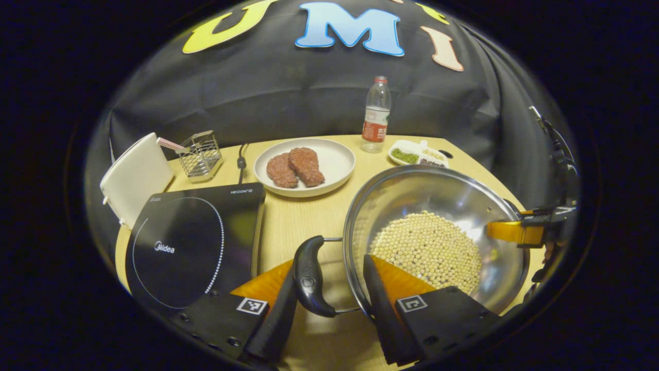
(1) Point to a plate. Answer missing if you can't see it.
Solution: [337, 159]
(2) For the steel pot and point [393, 84], whose distance to the camera is larger? Answer missing if you can't see it.
Solution: Point [393, 84]
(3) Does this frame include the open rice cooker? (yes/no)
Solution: No
(4) depth from camera for point [403, 168]
Solution: 21.7 centimeters
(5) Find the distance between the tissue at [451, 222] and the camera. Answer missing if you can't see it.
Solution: missing
